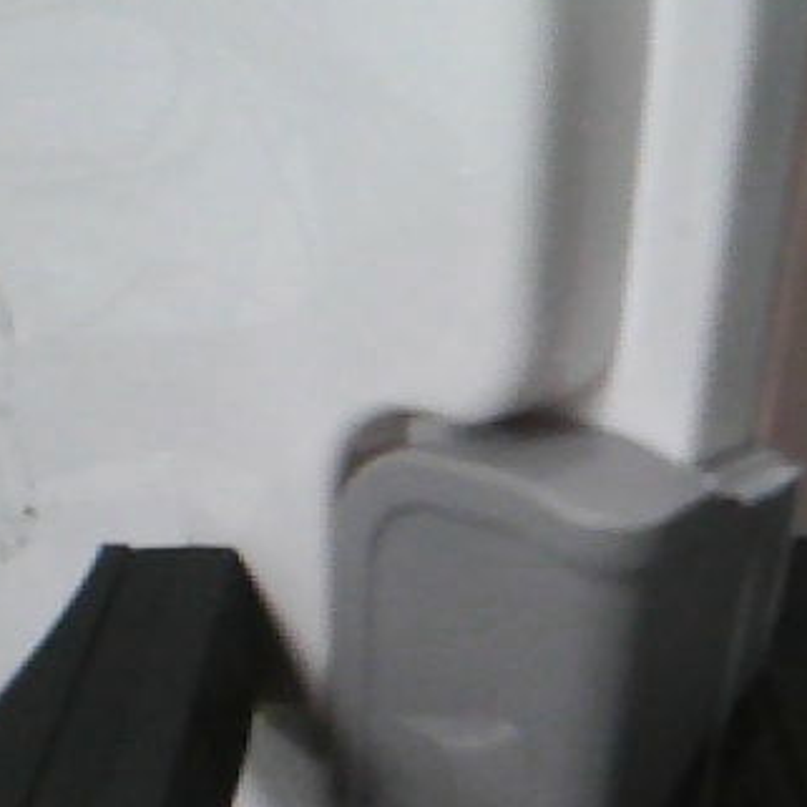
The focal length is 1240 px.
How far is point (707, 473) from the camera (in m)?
0.081
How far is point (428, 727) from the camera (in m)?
0.093
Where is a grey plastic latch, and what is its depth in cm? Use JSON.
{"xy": [554, 592], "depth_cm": 7.8}
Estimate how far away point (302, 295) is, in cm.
9.4
